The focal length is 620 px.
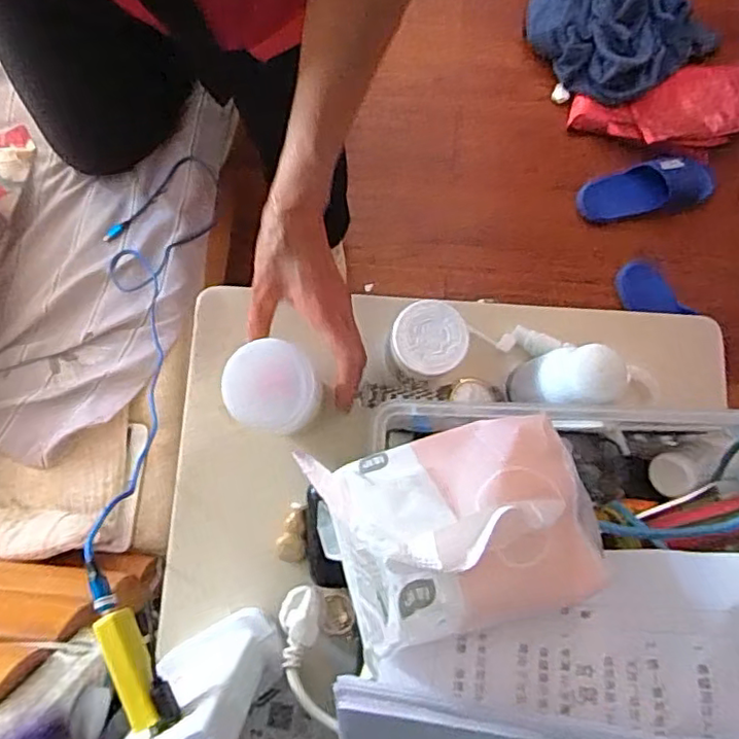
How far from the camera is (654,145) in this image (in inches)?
47.14

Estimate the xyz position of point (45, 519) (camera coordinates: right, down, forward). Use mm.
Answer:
(-326, 148, 622)

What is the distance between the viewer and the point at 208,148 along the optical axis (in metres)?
0.73

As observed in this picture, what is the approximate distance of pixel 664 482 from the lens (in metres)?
0.42

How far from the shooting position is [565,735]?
0.948ft

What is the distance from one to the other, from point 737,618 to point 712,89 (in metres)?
1.23

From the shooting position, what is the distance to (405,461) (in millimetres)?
328

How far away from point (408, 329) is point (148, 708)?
0.847 feet

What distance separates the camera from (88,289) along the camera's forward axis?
67.4 centimetres

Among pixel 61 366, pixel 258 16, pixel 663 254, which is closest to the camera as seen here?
pixel 258 16

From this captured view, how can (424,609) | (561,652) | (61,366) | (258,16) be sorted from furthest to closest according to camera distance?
(61,366), (258,16), (561,652), (424,609)

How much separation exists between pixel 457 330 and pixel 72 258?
490mm

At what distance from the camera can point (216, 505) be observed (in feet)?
1.62

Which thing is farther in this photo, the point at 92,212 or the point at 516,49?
the point at 516,49

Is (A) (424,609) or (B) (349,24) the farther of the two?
(B) (349,24)

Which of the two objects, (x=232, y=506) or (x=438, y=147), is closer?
(x=232, y=506)

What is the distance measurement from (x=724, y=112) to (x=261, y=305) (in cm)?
115.6

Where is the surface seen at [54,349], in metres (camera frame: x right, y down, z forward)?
(-0.351, -0.024, 0.668)

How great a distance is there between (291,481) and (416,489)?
0.21 metres

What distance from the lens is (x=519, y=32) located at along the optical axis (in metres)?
1.22

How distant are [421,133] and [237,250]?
53.3cm

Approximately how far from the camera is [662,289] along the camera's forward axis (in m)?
1.12

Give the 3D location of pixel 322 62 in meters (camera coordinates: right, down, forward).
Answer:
(-0.031, -0.200, 0.382)
